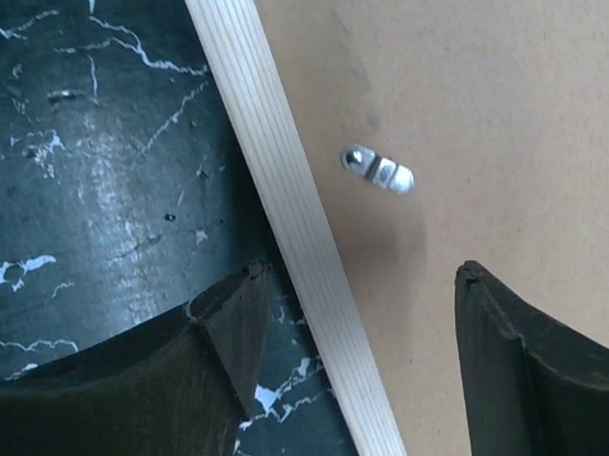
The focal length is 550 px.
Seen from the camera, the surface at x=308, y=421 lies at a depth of 24.6 centimeters.
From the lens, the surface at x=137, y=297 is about 22.6 centimeters away.
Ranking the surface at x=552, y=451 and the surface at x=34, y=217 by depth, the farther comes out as the surface at x=34, y=217.
